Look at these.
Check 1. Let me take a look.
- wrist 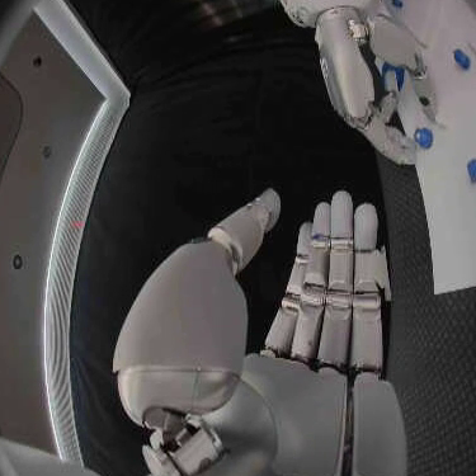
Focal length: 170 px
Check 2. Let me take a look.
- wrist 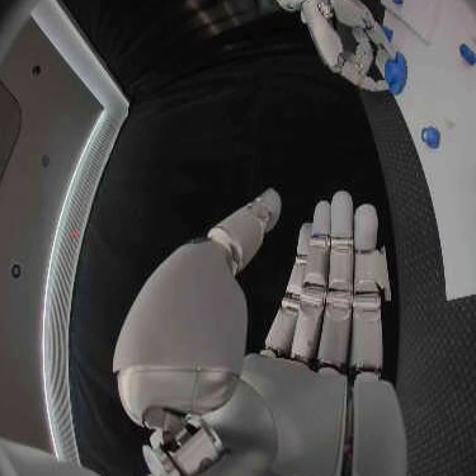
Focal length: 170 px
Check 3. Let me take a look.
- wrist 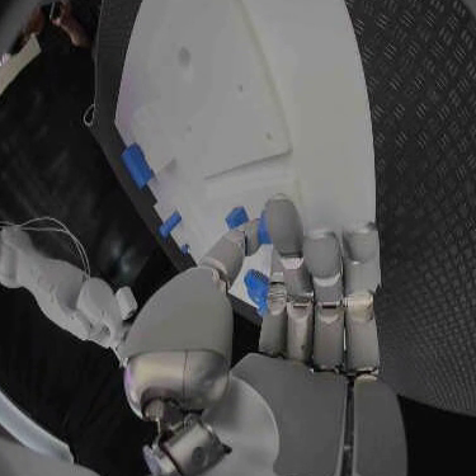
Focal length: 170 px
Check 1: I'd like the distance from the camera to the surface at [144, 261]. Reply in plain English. The estimated depth of the surface at [144, 261] from the camera is 782 millimeters.
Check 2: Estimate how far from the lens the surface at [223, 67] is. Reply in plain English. From the lens, the surface at [223, 67] is about 1082 millimeters away.
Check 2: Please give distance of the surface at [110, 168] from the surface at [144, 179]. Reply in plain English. A straight line from the surface at [110, 168] to the surface at [144, 179] would be 566 millimeters long.
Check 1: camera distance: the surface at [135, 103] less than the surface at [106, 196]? nope
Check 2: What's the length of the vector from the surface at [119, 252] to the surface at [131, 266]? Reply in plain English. A string stretched from the surface at [119, 252] to the surface at [131, 266] would measure 158 millimeters.
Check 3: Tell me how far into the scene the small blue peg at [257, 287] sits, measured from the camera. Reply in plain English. From the lens, the small blue peg at [257, 287] is about 225 millimeters away.
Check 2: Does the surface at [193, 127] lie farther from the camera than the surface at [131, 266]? yep
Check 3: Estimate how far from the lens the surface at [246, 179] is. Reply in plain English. Along the camera's viewing axis, the surface at [246, 179] is 147 millimeters out.
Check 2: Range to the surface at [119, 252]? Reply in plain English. Seen from the camera, the surface at [119, 252] lies at a depth of 860 millimeters.
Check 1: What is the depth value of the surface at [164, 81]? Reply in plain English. The surface at [164, 81] lies at roughly 1295 millimeters from the camera.
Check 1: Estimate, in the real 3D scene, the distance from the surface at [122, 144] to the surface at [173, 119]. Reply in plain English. The real-world distance between the surface at [122, 144] and the surface at [173, 119] is approximately 531 millimeters.
